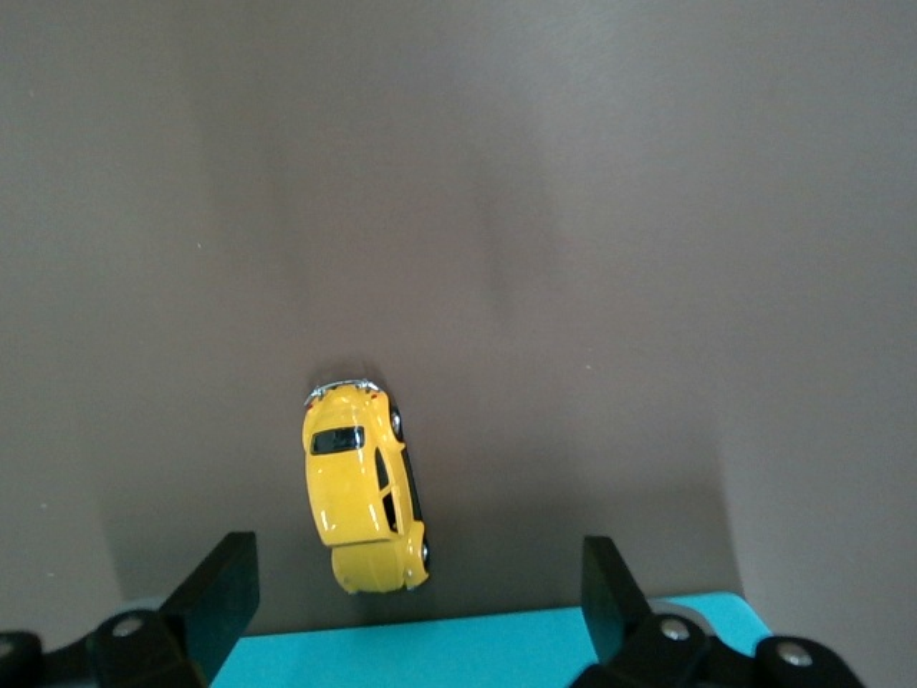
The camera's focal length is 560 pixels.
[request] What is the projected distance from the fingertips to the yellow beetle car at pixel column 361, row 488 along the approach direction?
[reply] Roughly 8.2 centimetres.
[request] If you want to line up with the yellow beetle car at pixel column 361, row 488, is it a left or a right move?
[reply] The yellow beetle car at pixel column 361, row 488? left.
